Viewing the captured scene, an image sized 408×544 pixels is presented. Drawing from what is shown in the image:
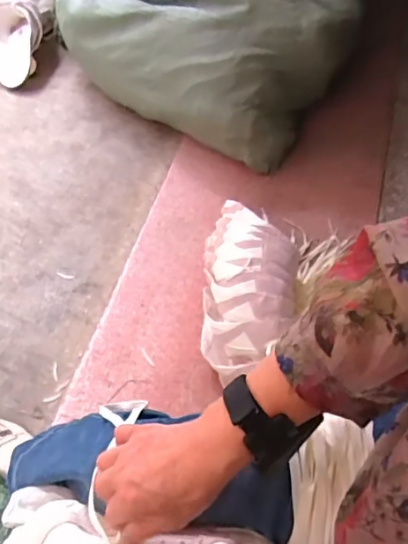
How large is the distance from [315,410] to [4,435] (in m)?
0.623

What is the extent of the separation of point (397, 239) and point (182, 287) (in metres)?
0.750

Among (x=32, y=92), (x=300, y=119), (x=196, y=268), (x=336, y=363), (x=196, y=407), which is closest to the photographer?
(x=336, y=363)

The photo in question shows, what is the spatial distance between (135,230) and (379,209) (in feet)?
1.911

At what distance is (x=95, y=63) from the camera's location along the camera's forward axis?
1.270m

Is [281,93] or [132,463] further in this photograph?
[281,93]

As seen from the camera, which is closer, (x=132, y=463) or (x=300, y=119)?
(x=132, y=463)

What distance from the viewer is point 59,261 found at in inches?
42.80

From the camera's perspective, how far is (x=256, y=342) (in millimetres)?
848

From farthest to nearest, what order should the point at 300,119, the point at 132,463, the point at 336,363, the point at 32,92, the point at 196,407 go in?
the point at 32,92 > the point at 300,119 > the point at 196,407 > the point at 132,463 > the point at 336,363

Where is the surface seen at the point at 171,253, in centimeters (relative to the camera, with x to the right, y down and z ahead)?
(-7.2, -4.1, 110.0)

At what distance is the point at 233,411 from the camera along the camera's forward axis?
1.189 ft

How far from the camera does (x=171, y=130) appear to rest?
130.3cm

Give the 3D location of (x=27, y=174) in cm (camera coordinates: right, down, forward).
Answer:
(-43.6, -24.2, 123.2)

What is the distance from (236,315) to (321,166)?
65.0 cm

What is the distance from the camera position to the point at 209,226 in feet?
3.792

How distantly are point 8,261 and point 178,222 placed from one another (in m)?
0.379

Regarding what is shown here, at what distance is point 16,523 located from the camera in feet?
1.848

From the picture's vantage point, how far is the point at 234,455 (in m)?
0.364

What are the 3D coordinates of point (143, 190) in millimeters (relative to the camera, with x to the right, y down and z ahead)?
(-145, -195, 1187)

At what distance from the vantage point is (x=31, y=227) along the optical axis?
1.123m

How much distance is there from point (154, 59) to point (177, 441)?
98.2 centimetres

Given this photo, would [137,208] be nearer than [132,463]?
No
